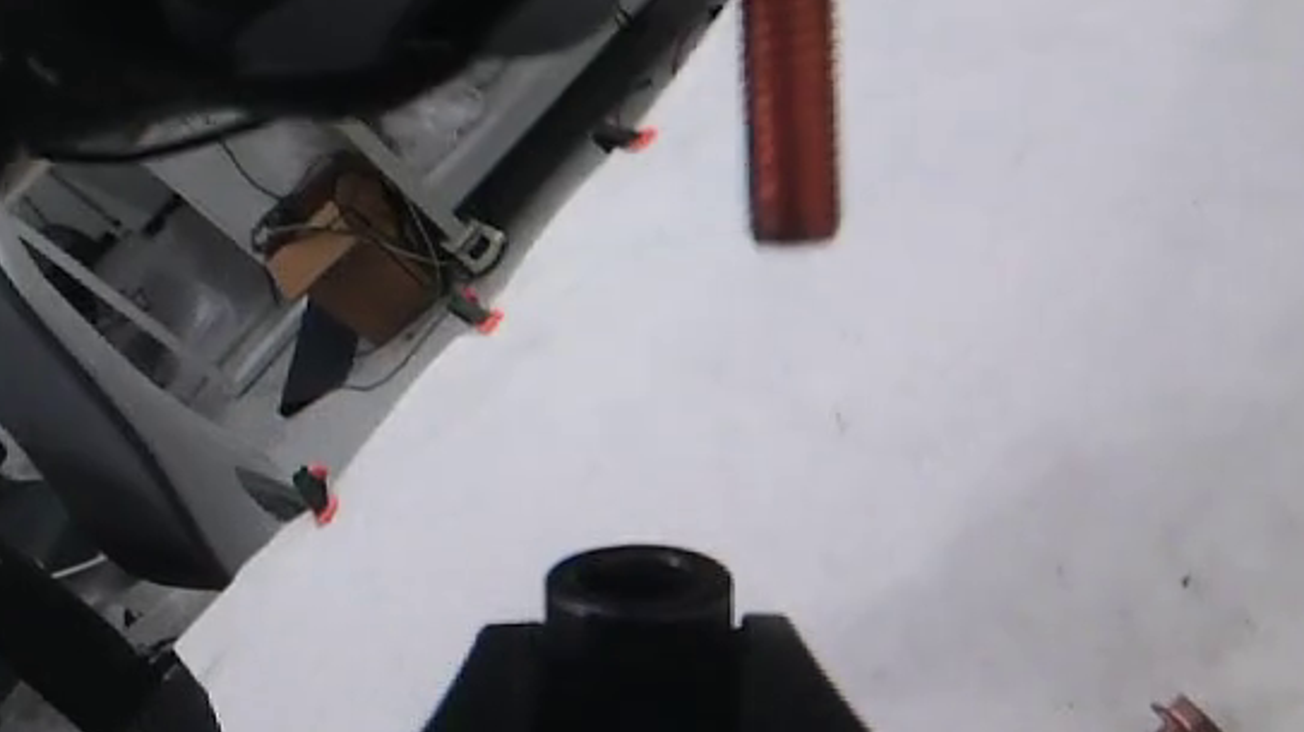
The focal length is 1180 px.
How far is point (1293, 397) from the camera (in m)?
0.38
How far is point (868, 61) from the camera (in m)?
0.65
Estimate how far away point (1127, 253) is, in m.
0.45
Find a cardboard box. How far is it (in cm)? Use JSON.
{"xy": [344, 262], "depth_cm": 245.2}
